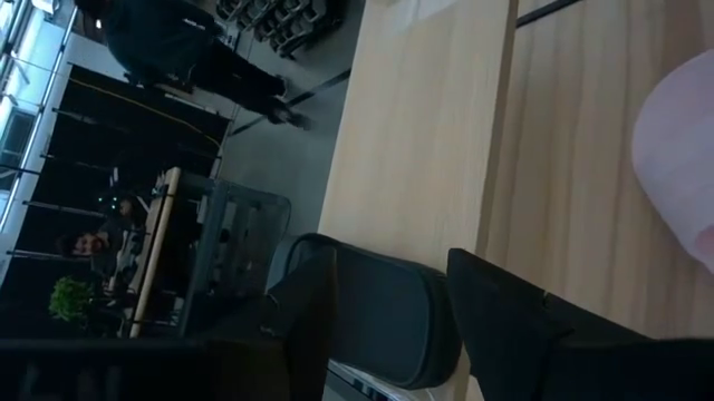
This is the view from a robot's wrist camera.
- the point at 281,138 compared to the point at 212,136, nearer: The point at 281,138
- greater camera distance (the point at 658,182, the point at 293,232): The point at 293,232
- range to the point at 490,329: 0.08 m
- the point at 305,142 z-depth: 2.68 m
